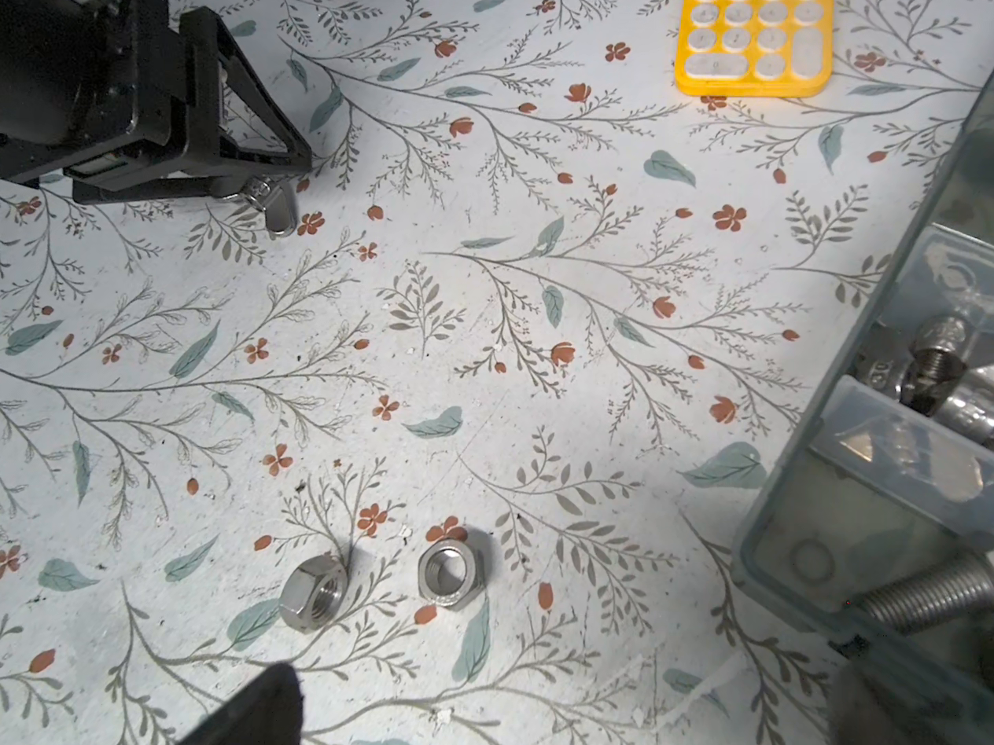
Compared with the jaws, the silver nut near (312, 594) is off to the left.
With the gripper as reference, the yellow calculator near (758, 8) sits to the right.
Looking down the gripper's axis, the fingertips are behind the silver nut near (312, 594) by 0.086 m.
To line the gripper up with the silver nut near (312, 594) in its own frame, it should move 0.094 m left and 0.068 m down.
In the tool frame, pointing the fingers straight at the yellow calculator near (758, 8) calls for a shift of 0.119 m right and 0.136 m up.
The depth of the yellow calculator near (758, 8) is 0.313 m.
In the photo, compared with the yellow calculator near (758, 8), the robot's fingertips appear lower.
